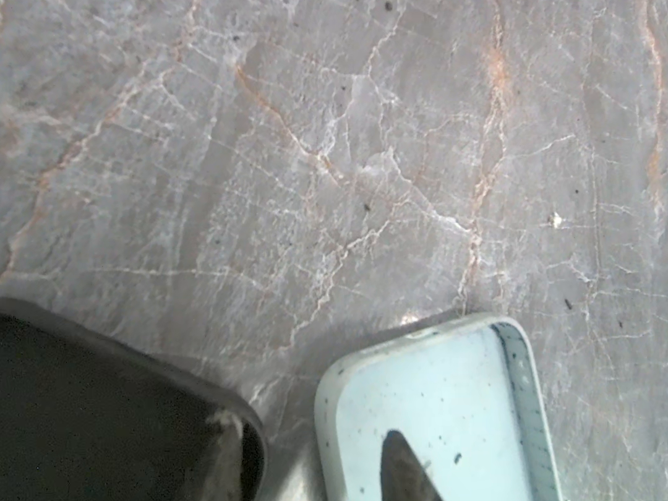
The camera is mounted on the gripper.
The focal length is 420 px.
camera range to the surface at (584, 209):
6.8 inches
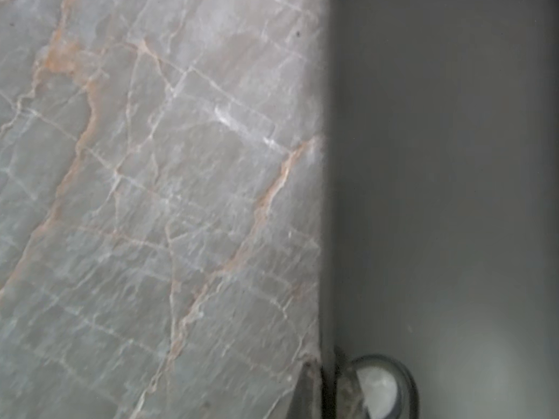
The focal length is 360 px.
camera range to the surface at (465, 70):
3.8 inches
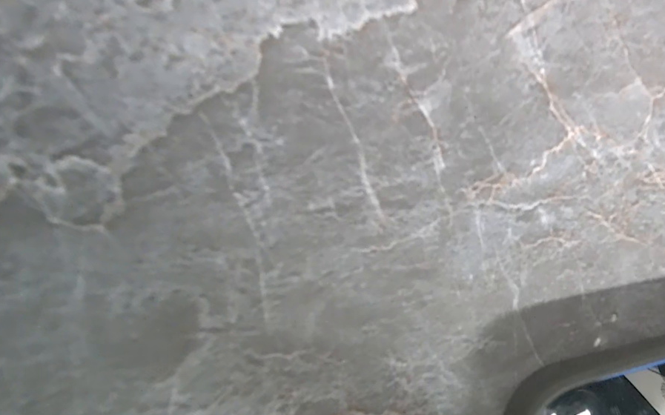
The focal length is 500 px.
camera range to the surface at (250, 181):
3.8 inches
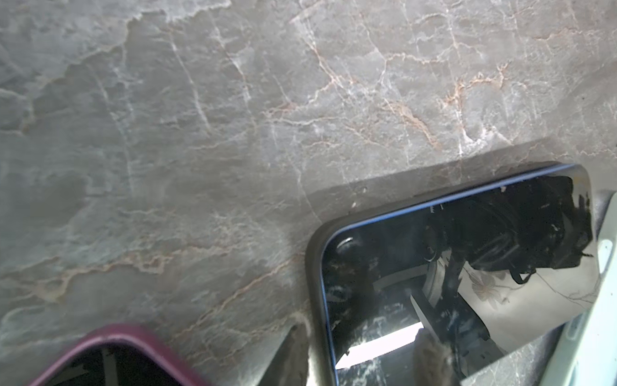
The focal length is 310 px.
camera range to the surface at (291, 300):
4.5 inches
